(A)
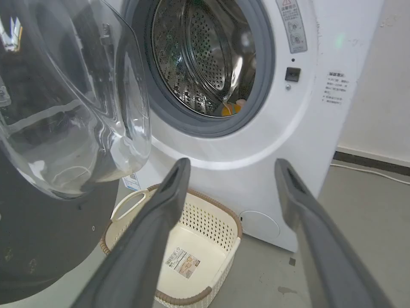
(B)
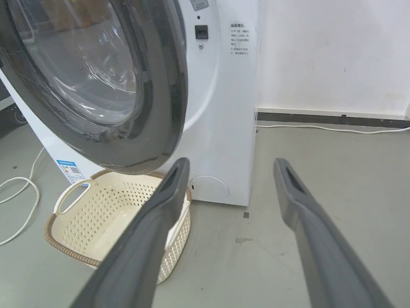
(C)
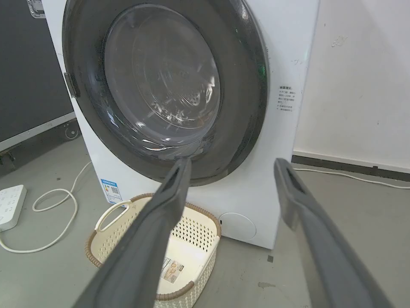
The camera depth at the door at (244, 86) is 36 centimetres.
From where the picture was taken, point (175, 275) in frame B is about 52 centimetres away.
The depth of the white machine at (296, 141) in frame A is 37 centimetres.
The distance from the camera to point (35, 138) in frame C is 142 centimetres.
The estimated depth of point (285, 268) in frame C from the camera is 58 centimetres.
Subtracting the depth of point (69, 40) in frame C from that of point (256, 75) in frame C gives -15 centimetres.
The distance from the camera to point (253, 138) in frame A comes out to 44 centimetres.
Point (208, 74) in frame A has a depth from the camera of 83 centimetres.
